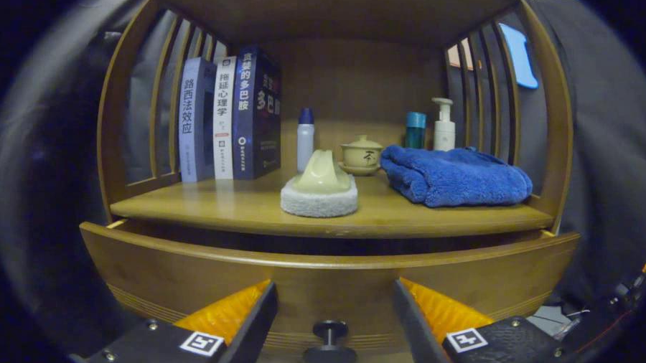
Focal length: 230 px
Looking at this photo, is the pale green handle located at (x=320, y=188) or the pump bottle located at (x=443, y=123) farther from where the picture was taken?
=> pump bottle
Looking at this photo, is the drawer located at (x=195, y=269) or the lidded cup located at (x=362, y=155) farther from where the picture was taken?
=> lidded cup
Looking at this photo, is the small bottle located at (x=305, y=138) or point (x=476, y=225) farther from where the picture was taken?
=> small bottle located at (x=305, y=138)
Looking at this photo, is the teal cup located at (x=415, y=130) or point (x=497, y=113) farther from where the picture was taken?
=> teal cup located at (x=415, y=130)
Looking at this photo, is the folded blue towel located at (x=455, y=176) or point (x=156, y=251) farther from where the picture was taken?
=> folded blue towel located at (x=455, y=176)
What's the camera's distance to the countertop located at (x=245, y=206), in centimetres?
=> 23.2
